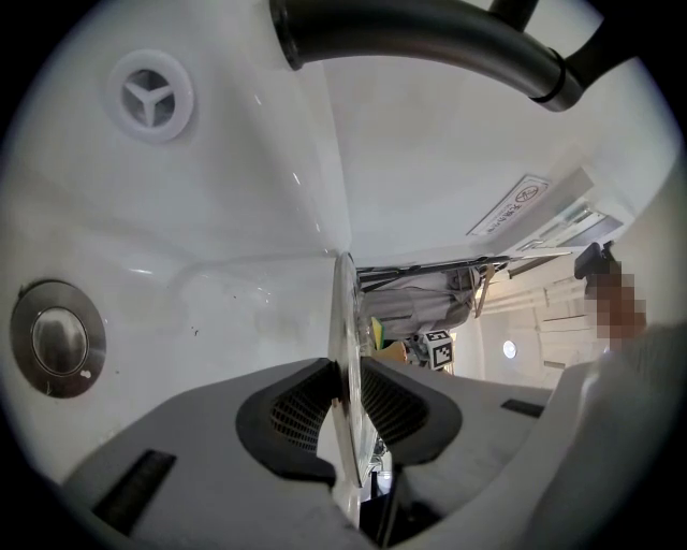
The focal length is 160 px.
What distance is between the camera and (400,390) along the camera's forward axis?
65 mm

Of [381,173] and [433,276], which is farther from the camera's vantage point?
[433,276]

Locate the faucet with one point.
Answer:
[429, 38]

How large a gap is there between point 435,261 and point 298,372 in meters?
0.585

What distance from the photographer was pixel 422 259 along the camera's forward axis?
0.521 meters

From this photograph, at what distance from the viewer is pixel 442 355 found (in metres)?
0.319

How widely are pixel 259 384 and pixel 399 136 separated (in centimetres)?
25.4

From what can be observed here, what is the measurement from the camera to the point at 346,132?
0.465 feet

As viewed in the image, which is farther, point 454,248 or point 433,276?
point 433,276

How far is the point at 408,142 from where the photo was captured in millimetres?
157

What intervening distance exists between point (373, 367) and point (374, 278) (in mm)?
466

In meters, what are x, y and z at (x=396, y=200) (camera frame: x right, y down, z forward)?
(0.089, -0.130, 0.261)

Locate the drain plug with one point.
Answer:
(59, 339)

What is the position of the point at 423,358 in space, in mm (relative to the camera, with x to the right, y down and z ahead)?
(177, 191, 325)

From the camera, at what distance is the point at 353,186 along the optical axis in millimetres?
222

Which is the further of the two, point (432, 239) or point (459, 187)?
point (432, 239)

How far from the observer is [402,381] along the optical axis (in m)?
0.068

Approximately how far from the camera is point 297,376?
0.076 metres

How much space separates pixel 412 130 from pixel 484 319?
5.831 meters
